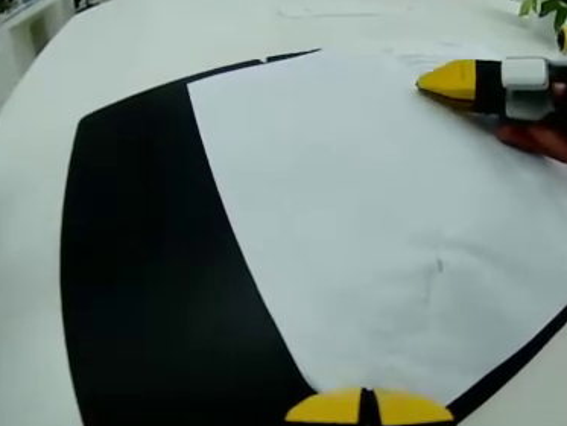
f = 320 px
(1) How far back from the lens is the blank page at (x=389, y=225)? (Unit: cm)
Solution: Somewhere near 16.0 centimetres.
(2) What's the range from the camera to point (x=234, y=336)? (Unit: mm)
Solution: Somewhere near 132 millimetres.
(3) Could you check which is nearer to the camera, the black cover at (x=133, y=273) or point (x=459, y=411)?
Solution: I'd say point (x=459, y=411).
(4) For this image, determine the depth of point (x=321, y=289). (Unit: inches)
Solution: Close to 5.6 inches.
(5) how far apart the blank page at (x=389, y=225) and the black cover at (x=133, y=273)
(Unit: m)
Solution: Approximately 0.138 metres.
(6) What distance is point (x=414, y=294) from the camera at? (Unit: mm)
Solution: 136 millimetres, roughly.
